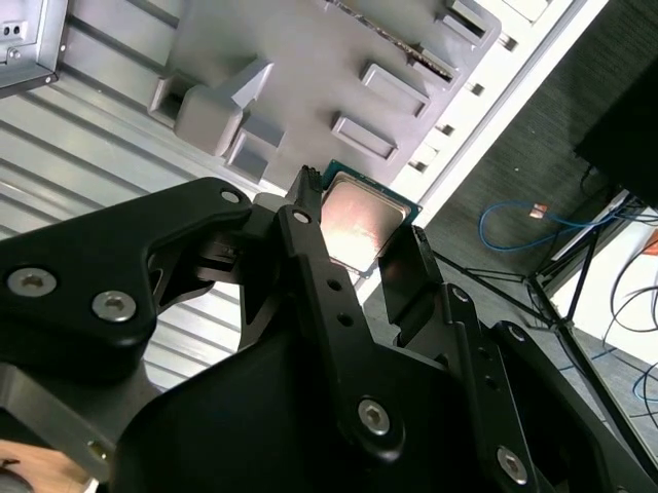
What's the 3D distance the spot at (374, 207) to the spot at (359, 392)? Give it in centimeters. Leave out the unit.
9.0
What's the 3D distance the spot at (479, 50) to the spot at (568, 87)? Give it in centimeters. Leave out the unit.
101.6
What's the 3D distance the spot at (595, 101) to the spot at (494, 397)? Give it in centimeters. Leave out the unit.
134.8
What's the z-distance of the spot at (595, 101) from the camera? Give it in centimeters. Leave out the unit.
113.5
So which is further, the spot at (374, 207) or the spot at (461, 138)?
spot at (461, 138)
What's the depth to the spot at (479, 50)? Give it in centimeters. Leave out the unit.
31.6
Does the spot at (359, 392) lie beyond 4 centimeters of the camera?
yes
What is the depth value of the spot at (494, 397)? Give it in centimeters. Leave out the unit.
8.2
